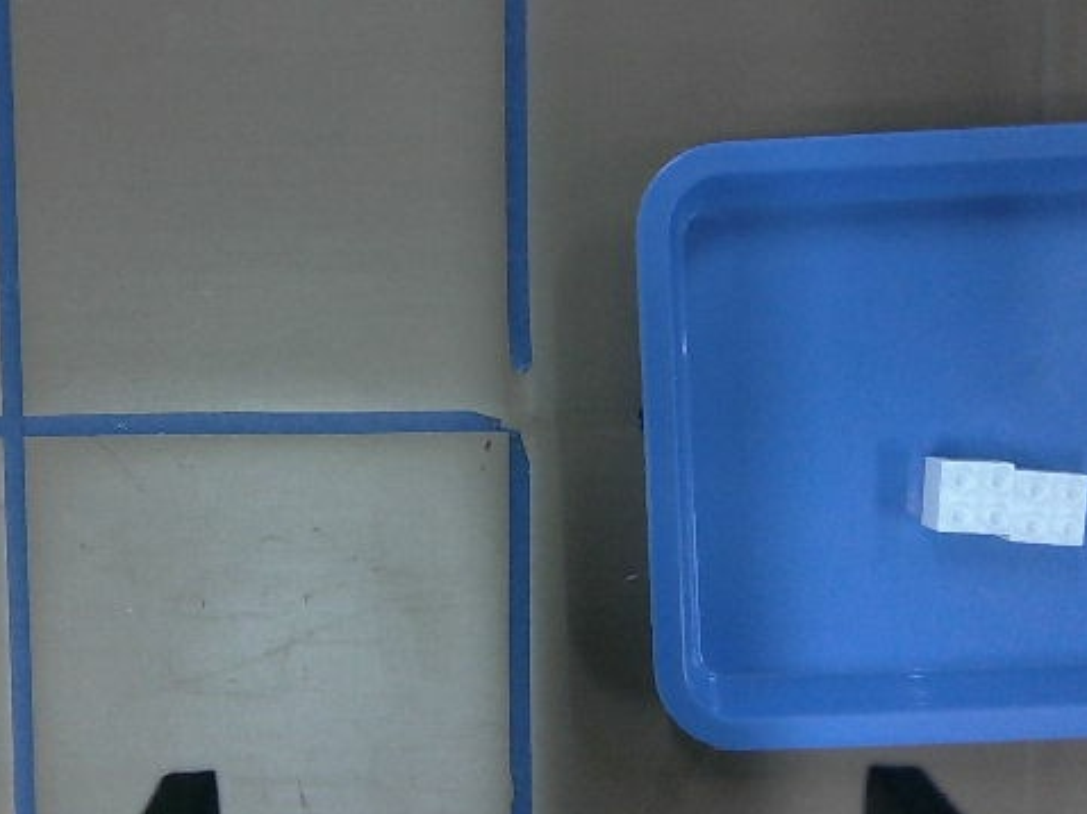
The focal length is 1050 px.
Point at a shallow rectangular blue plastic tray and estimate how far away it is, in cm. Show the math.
Position in the image: (865, 305)
Edges: (910, 135), (933, 739)
Apparent size = sqrt((933 - 910)**2 + (739 - 135)**2) = 604 px
True size ~ 26.3 cm
Depth = focal length * true size / apparent size = 1050 * 26.3 / 604 = 45.7 cm
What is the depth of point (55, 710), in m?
0.511
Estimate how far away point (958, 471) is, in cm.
46.6
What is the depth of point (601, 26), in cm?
48.2
